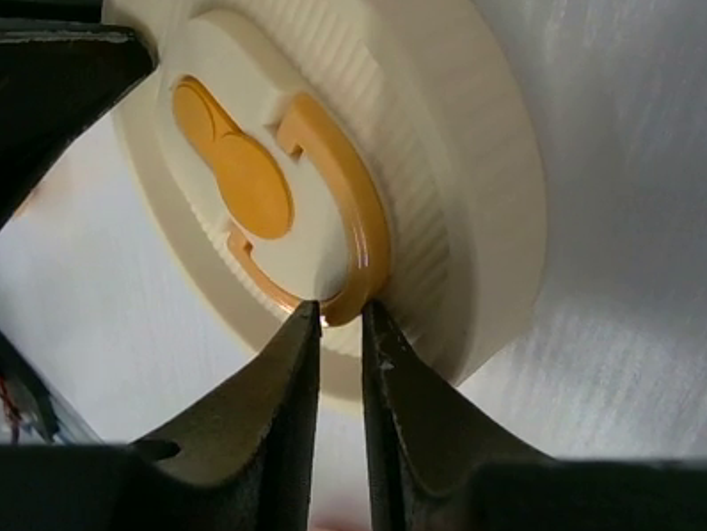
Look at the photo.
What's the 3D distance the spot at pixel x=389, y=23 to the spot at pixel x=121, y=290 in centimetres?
22.4
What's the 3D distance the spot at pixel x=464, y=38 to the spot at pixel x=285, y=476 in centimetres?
7.0
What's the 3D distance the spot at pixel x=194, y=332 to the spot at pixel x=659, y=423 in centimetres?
17.8
